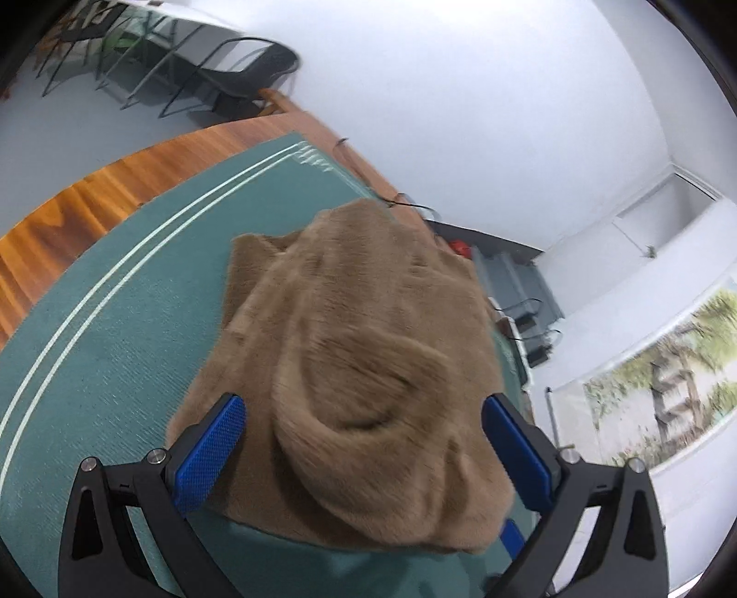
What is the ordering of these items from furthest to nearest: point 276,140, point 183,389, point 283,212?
point 276,140 → point 283,212 → point 183,389

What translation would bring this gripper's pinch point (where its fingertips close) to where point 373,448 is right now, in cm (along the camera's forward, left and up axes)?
(-4.3, -0.4, -1.1)

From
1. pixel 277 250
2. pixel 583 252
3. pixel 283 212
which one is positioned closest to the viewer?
pixel 277 250

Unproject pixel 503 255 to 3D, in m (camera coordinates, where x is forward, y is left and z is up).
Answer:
(2.119, -1.175, 0.482)

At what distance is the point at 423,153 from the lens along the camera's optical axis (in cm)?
167.3

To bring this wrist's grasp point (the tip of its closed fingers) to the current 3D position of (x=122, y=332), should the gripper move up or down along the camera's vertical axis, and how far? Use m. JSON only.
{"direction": "up", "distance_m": 0.024}

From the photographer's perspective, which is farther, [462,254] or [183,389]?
[462,254]

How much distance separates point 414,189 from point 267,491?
2050 mm

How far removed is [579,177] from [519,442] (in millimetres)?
2437

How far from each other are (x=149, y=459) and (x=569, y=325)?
80.91 inches

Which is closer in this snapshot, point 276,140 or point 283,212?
point 283,212

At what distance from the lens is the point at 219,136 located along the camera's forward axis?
277mm

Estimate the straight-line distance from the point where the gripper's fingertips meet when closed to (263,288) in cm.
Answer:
8.8

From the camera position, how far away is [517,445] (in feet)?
0.246

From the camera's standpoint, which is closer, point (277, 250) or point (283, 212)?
point (277, 250)

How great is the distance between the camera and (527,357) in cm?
72.2

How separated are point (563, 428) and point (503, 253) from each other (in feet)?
4.890

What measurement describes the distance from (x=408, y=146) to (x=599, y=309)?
1.688 meters

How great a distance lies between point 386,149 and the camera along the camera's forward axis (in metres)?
1.683

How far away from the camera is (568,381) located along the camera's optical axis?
51.70 inches

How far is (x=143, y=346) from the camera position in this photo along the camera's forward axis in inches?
5.09

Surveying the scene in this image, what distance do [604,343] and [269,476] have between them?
1868mm

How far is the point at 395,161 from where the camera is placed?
1.741 m

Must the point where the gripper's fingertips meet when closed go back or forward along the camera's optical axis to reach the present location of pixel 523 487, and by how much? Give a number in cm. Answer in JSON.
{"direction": "back", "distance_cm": 6.5}

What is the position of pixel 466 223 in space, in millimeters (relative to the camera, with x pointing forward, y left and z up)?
(2000, -801, 694)

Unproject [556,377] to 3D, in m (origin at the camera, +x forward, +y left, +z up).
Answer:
(1.398, -1.182, -0.390)

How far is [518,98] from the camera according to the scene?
124.7 centimetres
